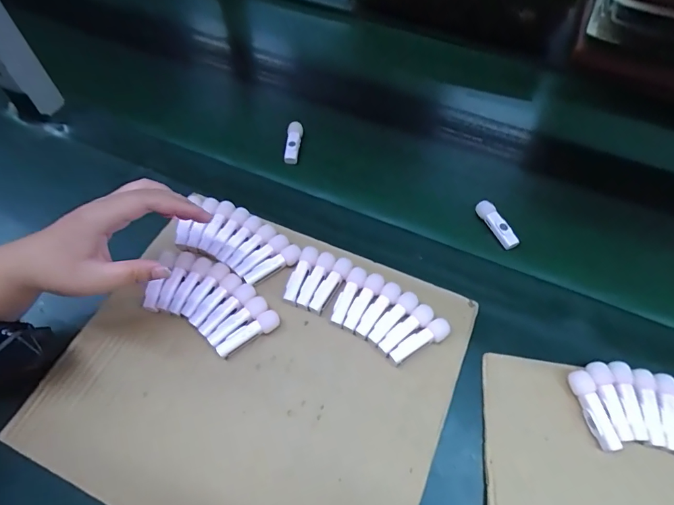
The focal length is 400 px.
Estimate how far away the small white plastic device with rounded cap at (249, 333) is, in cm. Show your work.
Opposite edges: (218, 354), (278, 315)
True size ≈ 7.0 cm
Apparent size = sqrt((278 - 218)^2 + (354 - 315)^2) = 72 px
Distance = focal length * true size / apparent size = 400 * 7.0 / 72 = 38.9 cm
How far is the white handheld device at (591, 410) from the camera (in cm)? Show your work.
Opposite edges: (575, 370), (612, 451)
True size ≈ 7.8 cm
Apparent size = sqrt((612 - 575)^2 + (451 - 370)^2) = 89 px
Distance = focal length * true size / apparent size = 400 * 7.8 / 89 = 35.1 cm
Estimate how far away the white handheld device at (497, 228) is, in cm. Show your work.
Opposite edges: (479, 202), (515, 247)
True size ≈ 6.7 cm
Apparent size = sqrt((515 - 479)^2 + (247 - 202)^2) = 58 px
Distance = focal length * true size / apparent size = 400 * 6.7 / 58 = 46.2 cm
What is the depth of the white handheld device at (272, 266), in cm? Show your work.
Opposite edges: (246, 282), (300, 249)
True size ≈ 6.6 cm
Apparent size = sqrt((300 - 246)^2 + (282 - 249)^2) = 63 px
Distance = focal length * true size / apparent size = 400 * 6.6 / 63 = 41.9 cm
